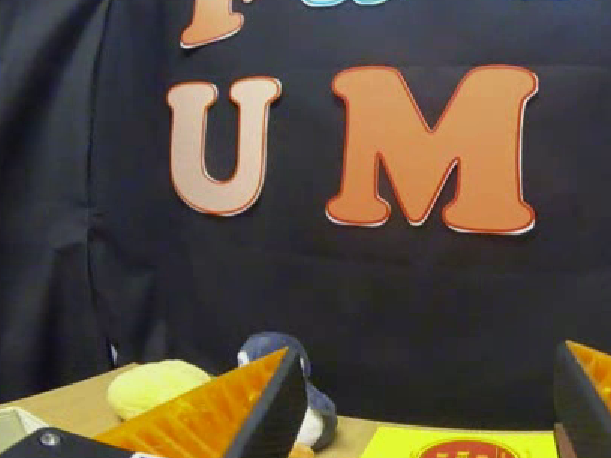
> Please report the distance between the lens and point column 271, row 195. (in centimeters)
approx. 92.3 cm
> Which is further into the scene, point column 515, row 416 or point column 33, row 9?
point column 33, row 9
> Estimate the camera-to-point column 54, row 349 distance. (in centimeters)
approx. 106.0 cm
